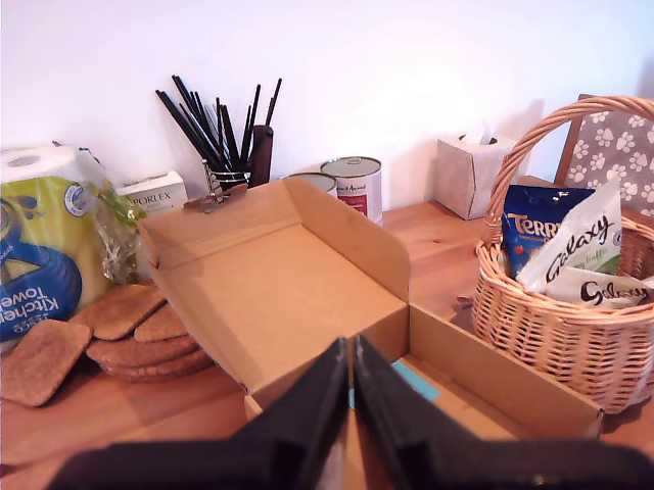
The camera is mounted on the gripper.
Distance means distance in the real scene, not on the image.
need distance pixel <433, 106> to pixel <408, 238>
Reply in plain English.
Roughly 24.5 cm.
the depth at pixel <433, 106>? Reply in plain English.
It's roughly 81.0 cm from the lens.
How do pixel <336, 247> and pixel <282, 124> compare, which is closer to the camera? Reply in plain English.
Going with pixel <336, 247>.
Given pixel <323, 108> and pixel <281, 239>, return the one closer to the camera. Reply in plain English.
Pixel <281, 239> is closer to the camera.
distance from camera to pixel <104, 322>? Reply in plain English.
Somewhere near 51.1 cm.
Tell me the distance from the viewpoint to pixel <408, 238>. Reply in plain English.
Maybe 75.2 cm.
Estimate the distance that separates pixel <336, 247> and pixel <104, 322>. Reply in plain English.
About 27.1 cm apart.
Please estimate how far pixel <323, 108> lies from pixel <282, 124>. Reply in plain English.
That's roughly 7.1 cm.
